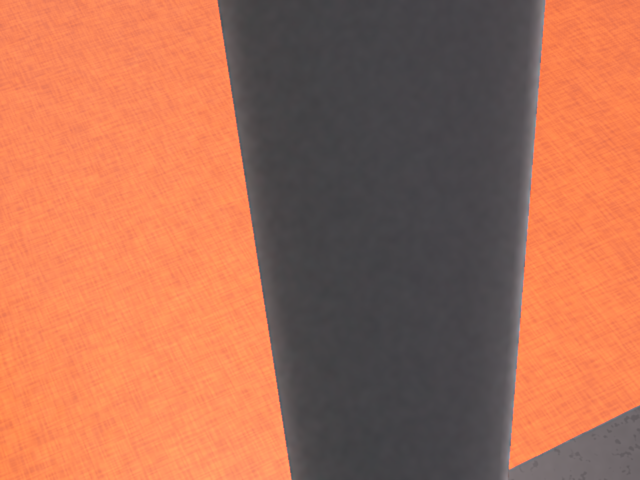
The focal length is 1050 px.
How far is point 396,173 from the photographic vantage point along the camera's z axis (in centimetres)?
25.4

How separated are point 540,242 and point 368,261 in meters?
1.57

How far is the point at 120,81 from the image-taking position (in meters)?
2.06

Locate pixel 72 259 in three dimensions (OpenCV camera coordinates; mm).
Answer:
(-420, 33, 1786)

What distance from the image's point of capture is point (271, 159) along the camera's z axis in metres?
0.27

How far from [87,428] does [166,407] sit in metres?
0.12

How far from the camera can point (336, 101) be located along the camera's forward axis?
0.24 m

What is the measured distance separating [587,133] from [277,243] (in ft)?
5.79

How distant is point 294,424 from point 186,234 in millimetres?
1487

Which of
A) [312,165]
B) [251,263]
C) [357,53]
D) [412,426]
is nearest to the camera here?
[357,53]

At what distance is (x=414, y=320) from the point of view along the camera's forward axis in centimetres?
28.9

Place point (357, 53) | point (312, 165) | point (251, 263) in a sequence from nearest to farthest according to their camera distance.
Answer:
1. point (357, 53)
2. point (312, 165)
3. point (251, 263)

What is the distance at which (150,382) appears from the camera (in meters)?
1.63

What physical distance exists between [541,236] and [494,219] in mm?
1570

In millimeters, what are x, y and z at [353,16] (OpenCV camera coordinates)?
(7, -48, 227)

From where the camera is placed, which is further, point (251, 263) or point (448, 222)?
point (251, 263)

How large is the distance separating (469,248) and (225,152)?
168.5 cm

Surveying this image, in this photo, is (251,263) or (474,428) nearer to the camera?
(474,428)

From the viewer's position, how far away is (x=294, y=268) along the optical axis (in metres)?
0.29

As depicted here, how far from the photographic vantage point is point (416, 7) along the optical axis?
0.740ft

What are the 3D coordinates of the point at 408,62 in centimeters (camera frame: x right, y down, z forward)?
(2.0, -3.9, 23.4)

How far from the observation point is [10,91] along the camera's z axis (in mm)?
2046

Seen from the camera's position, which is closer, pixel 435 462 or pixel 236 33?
pixel 236 33
